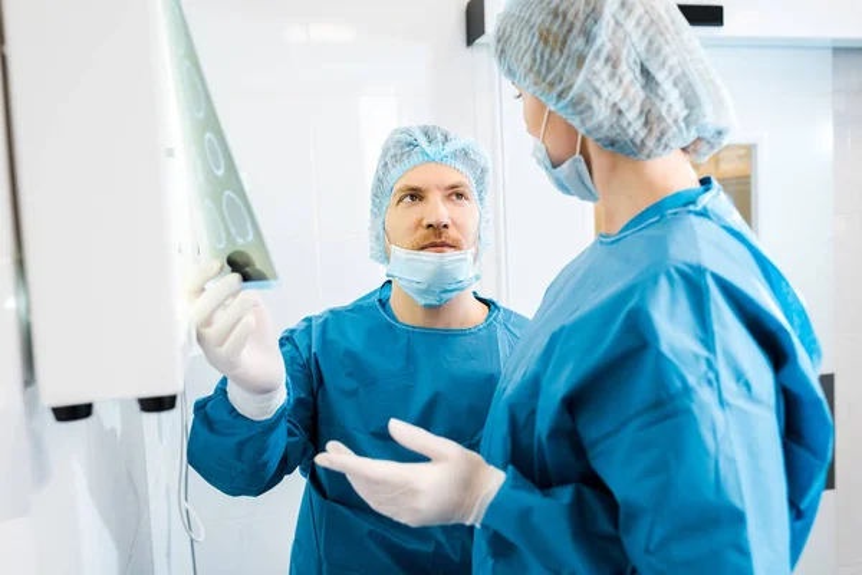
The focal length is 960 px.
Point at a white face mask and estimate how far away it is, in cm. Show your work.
Position in the image: (568, 170)
Edges: (539, 134), (594, 203)
Span in pixels = √((594 − 539)² + (203 − 134)²) = 88 px
True span ≈ 10.1 cm
Distance from the camera = focal length × true span ÷ span in pixels = 960 × 10.1 ÷ 88 = 110.2 cm
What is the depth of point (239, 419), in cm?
117.9
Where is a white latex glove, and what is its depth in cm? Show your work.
Position in the image: (420, 480)
Edges: (315, 460), (496, 492)
Span in pixels = √((496 − 315)² + (492 − 460)²) = 184 px
True span ≈ 19.1 cm
Distance from the camera = focal length × true span ÷ span in pixels = 960 × 19.1 ÷ 184 = 99.7 cm
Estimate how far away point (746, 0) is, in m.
1.78
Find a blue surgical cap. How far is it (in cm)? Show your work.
Position in the image: (418, 154)
Edges: (371, 201), (479, 147)
Span in pixels = √((479 − 371)² + (201 − 147)²) = 121 px
True span ≈ 17.7 cm
Distance from the camera = focal length × true span ÷ span in pixels = 960 × 17.7 ÷ 121 = 140.4 cm
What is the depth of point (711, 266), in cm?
91.4
